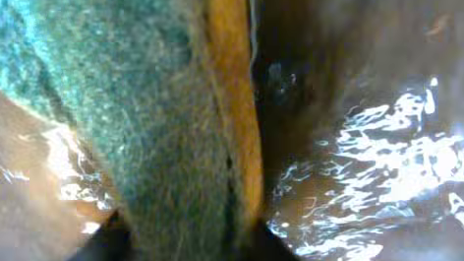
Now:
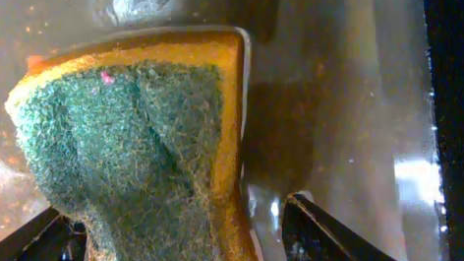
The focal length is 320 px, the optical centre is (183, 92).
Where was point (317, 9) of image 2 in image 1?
out of view
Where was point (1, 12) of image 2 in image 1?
out of view
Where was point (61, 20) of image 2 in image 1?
out of view
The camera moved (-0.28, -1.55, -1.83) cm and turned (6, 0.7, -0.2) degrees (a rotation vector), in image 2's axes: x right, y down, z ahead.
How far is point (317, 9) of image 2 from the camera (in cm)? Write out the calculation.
Match in image 1: out of view, so can't triangulate
Estimated depth ≈ 7.9 cm
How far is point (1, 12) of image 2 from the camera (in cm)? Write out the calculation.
Match in image 1: out of view, so can't triangulate
Estimated depth ≈ 8.6 cm
